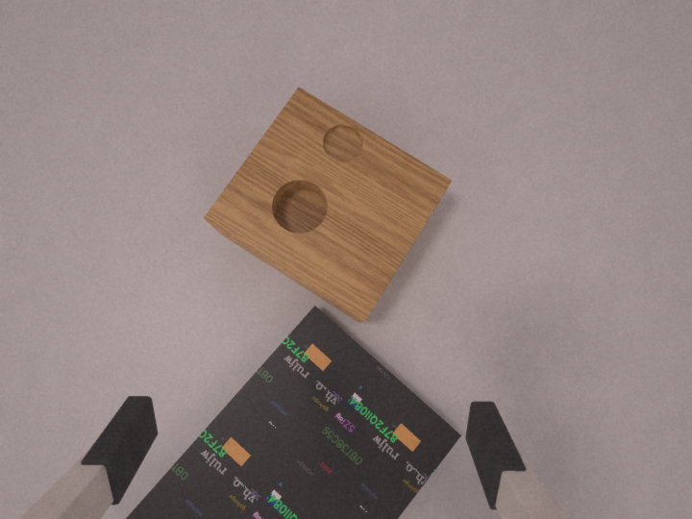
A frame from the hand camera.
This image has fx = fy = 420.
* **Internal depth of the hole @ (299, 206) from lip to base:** 2cm
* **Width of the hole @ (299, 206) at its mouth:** 4cm
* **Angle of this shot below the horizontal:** 80°
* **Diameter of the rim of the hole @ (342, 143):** 3cm
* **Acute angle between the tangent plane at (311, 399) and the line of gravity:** 90°
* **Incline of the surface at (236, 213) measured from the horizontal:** 0°
